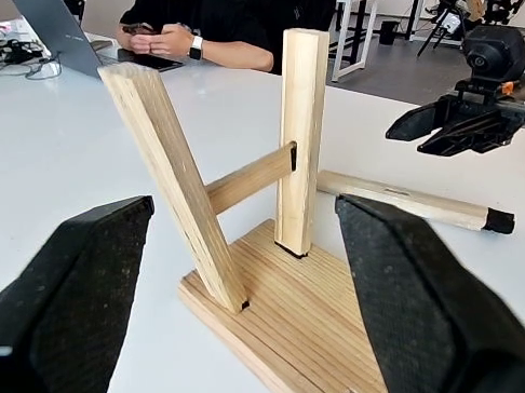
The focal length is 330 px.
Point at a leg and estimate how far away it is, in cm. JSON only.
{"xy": [305, 67], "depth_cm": 25.8}
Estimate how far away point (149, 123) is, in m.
0.18
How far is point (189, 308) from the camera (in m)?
0.31
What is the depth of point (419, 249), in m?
0.06
